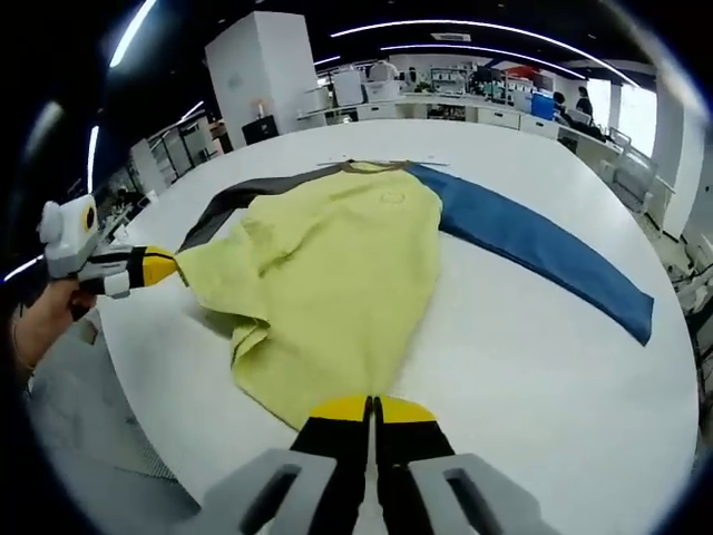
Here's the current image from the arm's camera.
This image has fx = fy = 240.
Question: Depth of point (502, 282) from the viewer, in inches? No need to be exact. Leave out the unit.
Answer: 7

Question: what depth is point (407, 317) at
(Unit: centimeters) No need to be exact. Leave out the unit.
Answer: 17

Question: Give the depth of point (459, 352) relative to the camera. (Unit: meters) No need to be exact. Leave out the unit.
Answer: 0.16

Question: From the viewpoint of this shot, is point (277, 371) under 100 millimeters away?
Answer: No.

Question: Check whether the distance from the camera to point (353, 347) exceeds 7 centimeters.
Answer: Yes.

